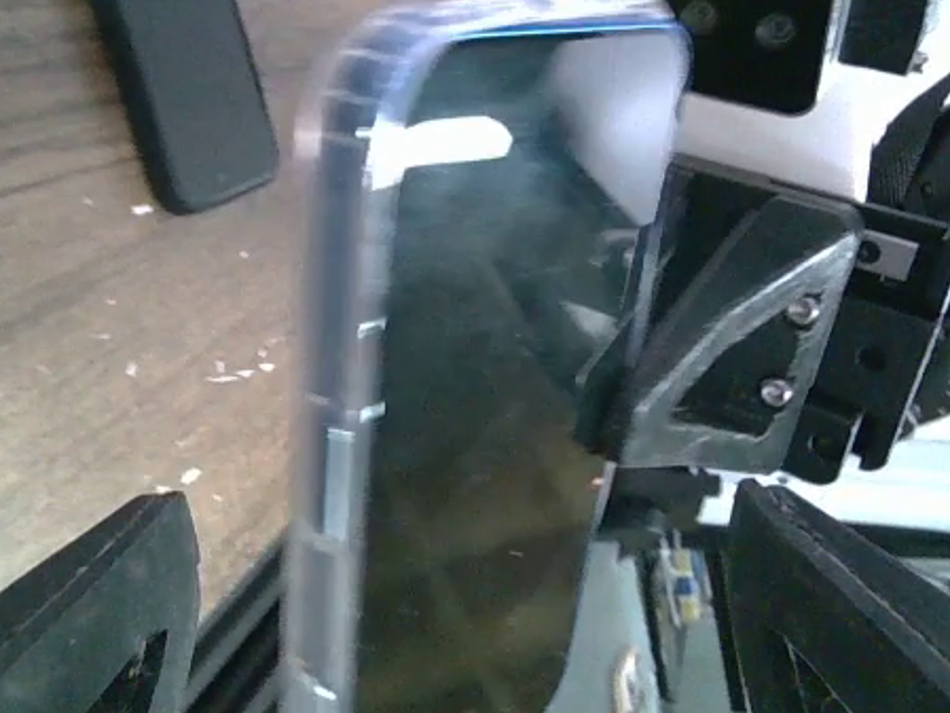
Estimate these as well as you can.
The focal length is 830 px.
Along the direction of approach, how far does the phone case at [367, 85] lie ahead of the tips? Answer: 0.011 m
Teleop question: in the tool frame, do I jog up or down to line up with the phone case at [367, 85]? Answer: up
